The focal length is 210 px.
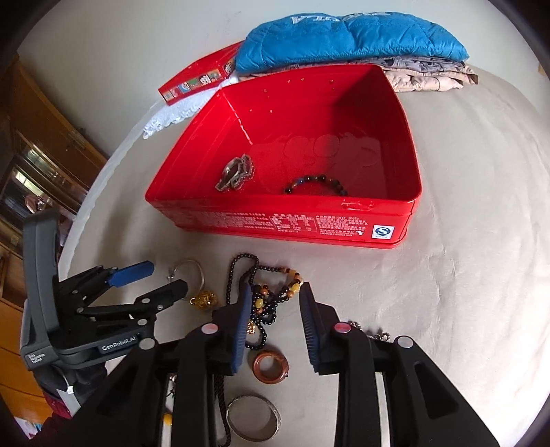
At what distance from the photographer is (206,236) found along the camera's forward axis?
22.5 centimetres

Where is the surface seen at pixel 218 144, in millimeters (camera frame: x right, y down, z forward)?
(-87, -138, 298)

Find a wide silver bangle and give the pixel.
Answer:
[254,417]

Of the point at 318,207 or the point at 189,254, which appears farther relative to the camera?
the point at 189,254

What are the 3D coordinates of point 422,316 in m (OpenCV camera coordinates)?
(0.114, 0.064, 0.124)

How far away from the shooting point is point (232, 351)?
0.220 feet

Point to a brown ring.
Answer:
[271, 366]

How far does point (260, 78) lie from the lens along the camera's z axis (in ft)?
0.819

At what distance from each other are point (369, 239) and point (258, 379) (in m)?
0.140

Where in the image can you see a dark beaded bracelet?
(315, 183)

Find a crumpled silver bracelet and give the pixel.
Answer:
[235, 171]

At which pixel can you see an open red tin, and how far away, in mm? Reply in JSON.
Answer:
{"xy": [395, 220], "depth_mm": 119}

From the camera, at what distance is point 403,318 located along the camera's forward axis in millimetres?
130

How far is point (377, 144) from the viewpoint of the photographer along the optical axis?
0.208 m

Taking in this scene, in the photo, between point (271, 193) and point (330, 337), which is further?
point (271, 193)

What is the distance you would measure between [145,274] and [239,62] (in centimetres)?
41.6

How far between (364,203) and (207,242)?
16.7cm

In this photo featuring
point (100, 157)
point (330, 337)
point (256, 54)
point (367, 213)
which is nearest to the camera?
point (330, 337)

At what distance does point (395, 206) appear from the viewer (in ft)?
0.349

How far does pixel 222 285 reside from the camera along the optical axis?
192 millimetres

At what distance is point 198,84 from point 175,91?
0.080 metres

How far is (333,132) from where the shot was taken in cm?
24.0
